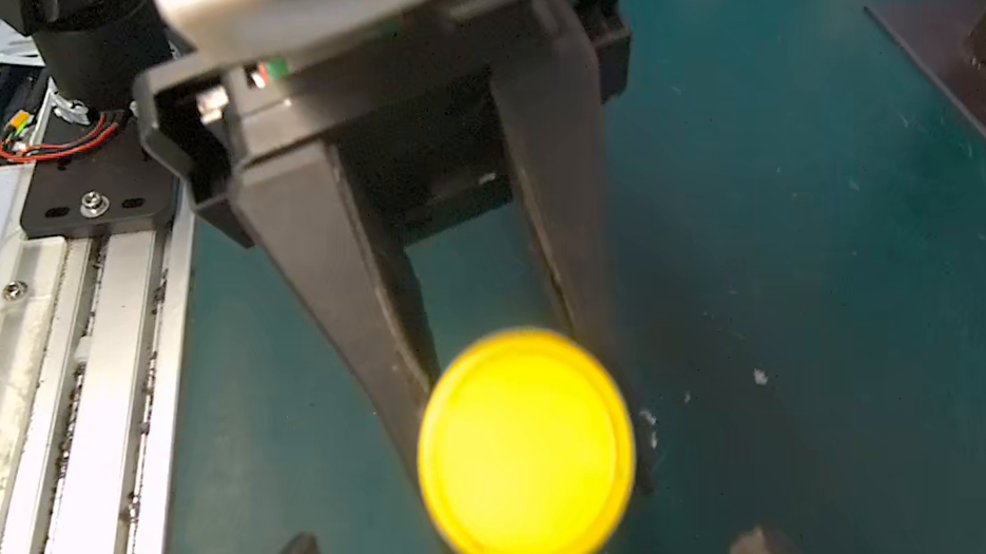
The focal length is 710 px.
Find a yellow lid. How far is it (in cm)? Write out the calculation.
Location: (527, 447)
Opposite edges: (419, 454), (634, 454)
Apparent size = 634 - 419 = 215 px
Real size: about 3.3 cm
Distance = focal length * real size / apparent size = 710 * 3.3 / 215 = 10.9 cm
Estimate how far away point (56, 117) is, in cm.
40.9
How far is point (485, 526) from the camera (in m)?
0.10
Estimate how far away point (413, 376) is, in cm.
13.4
